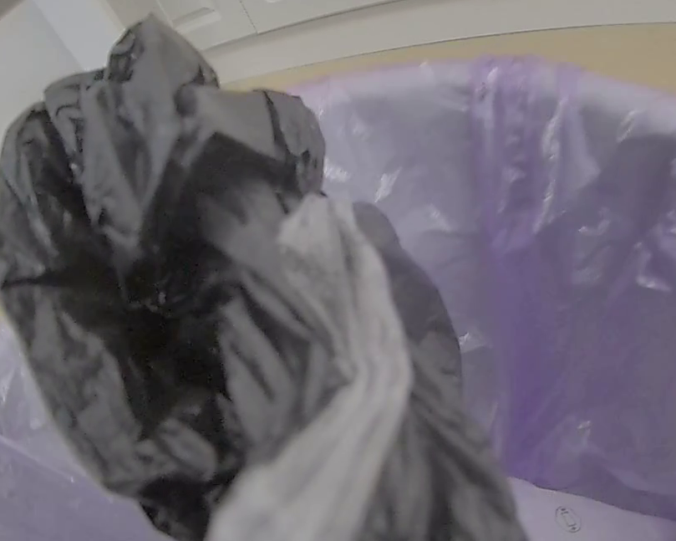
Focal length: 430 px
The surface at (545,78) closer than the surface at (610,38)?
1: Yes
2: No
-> 1
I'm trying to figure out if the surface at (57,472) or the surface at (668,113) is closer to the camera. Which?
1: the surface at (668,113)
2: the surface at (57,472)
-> 1
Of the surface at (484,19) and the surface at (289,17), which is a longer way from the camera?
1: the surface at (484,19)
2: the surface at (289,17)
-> 2
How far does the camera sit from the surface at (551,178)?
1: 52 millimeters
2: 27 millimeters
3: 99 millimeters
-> 3
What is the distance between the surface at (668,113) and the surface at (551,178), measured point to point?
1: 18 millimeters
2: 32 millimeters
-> 2
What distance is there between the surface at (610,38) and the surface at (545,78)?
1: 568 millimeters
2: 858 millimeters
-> 1
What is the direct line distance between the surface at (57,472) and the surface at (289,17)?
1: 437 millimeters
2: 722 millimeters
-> 2
